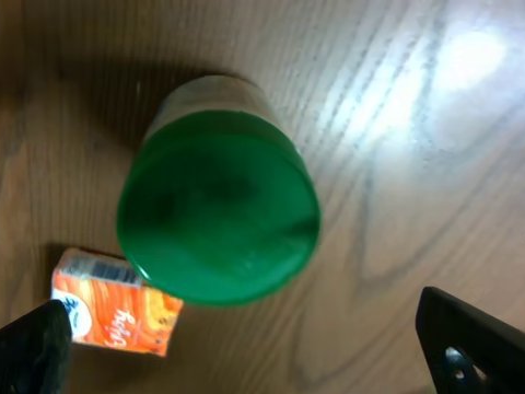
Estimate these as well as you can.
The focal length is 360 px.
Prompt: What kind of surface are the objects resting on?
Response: They are resting on a brown wooden surface with visible grain.

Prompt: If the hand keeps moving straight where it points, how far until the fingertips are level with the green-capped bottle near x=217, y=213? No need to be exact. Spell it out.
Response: twenty-one millimetres

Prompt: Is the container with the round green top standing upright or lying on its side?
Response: Standing upright

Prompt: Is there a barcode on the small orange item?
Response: Yes, the small orange item has a barcode on it.

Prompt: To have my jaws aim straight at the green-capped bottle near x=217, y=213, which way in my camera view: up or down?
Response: up

